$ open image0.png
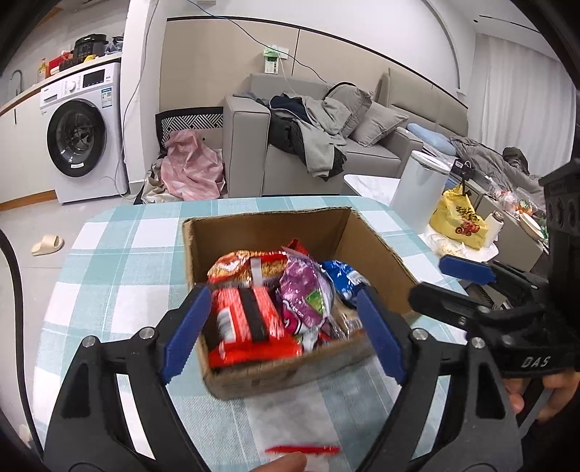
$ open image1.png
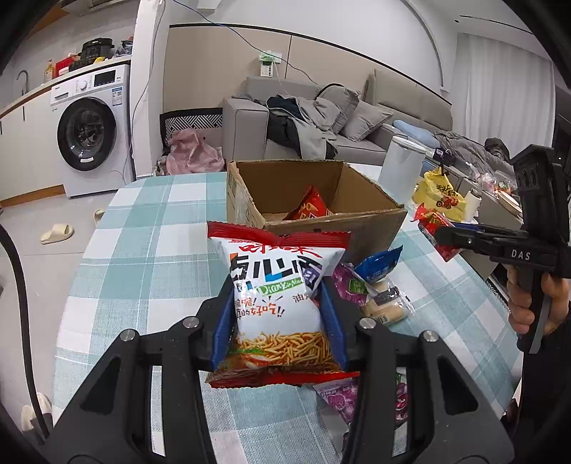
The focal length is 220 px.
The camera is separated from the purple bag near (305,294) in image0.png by 16.9 cm.
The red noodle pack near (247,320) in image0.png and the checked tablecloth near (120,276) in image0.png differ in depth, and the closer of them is the red noodle pack.
